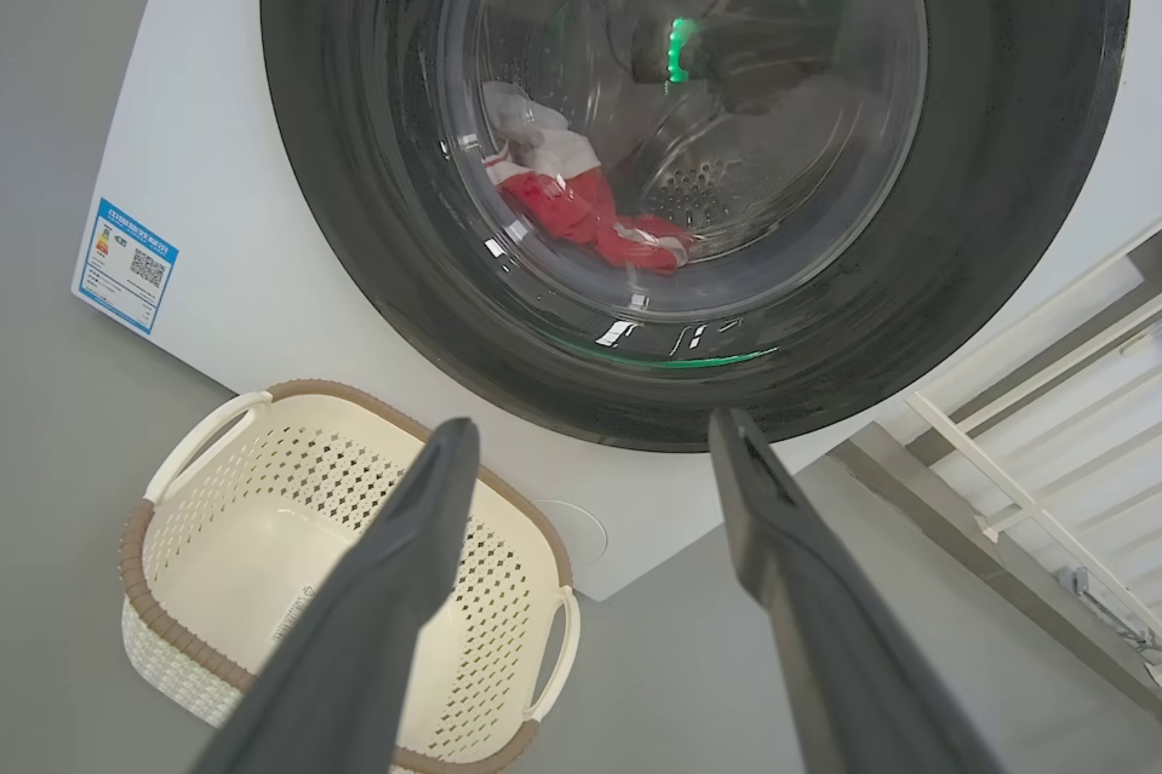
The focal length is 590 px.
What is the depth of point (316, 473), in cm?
50.7
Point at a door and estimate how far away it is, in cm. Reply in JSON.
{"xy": [356, 206], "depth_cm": 38.6}
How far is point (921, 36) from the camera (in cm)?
32.1
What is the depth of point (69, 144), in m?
0.59
